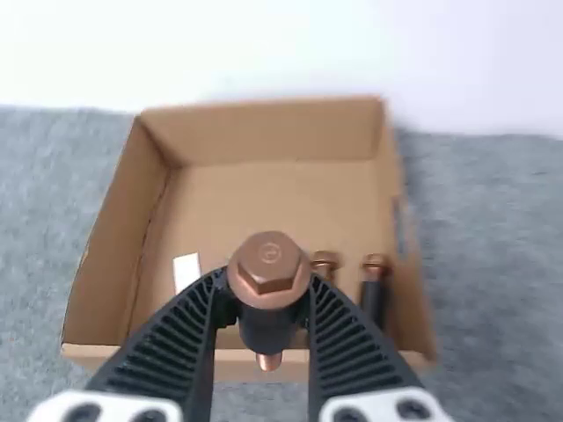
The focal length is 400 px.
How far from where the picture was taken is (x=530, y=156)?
1.119ft

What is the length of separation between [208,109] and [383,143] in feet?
0.470

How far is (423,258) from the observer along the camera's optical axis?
297 millimetres

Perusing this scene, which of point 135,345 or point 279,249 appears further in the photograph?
point 279,249

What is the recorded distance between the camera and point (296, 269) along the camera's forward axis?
112mm

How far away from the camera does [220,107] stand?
12.53 inches

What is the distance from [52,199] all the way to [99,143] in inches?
2.78

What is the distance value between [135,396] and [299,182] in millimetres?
276

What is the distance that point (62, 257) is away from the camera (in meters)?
0.322

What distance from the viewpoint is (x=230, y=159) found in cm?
36.1

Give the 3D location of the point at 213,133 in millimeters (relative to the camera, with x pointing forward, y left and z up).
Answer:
(338, 54, 62)

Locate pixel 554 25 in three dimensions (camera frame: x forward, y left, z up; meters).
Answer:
(0.281, -0.196, 0.128)

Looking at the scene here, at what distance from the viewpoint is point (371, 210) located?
321 mm

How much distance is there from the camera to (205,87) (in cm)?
37.1

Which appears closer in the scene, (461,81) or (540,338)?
(540,338)

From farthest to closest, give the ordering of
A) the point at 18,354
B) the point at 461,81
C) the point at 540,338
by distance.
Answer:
the point at 461,81 > the point at 18,354 > the point at 540,338

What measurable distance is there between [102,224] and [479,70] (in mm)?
305
